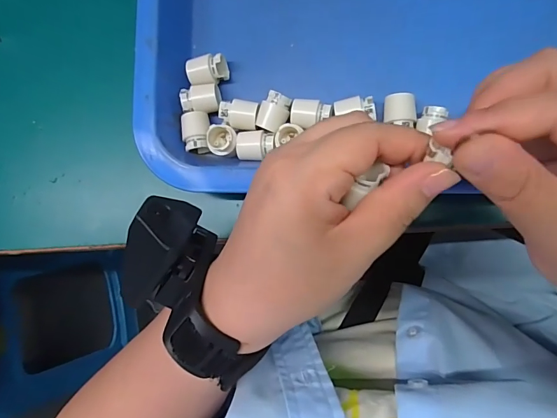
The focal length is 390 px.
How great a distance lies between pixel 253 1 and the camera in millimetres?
292

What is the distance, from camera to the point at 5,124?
0.521 m

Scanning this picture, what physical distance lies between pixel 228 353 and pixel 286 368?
75mm

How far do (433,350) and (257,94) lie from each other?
22.1cm

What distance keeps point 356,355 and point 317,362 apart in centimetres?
5.4

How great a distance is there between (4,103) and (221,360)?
514 mm

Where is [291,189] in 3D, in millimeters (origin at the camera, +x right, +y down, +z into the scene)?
(5, -8, 151)

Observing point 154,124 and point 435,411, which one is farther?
point 154,124

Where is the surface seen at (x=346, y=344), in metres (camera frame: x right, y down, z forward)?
(0.053, 0.105, 0.305)

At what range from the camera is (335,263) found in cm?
16.1

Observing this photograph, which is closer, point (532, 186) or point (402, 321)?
point (532, 186)

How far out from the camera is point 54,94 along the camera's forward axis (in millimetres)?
563

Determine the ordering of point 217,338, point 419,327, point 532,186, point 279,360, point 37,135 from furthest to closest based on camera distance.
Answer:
point 37,135
point 419,327
point 279,360
point 217,338
point 532,186

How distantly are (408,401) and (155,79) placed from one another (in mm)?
251

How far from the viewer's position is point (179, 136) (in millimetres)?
280

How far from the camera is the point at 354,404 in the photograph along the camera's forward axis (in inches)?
8.58

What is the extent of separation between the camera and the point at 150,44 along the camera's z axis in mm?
264

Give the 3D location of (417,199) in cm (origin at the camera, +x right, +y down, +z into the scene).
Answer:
(5.7, -0.4, 15.7)

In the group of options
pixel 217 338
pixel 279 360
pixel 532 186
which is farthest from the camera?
pixel 279 360

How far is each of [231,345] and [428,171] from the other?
11.9cm

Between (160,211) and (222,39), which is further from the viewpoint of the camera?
(222,39)

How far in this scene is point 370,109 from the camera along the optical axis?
0.831 ft

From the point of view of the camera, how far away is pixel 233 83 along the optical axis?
0.294 metres
